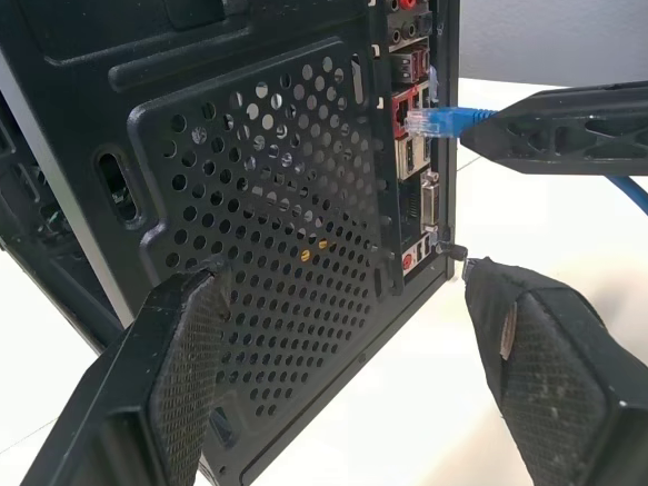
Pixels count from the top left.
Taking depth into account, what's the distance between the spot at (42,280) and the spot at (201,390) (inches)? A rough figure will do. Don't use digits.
thirteen inches

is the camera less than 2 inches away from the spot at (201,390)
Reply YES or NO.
NO

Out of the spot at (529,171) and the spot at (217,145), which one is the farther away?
the spot at (529,171)

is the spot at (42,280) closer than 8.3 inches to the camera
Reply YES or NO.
NO

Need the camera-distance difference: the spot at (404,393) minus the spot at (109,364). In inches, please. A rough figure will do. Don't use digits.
six inches

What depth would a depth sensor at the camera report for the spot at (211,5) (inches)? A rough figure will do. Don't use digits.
five inches

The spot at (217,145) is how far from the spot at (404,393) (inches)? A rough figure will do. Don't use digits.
six inches

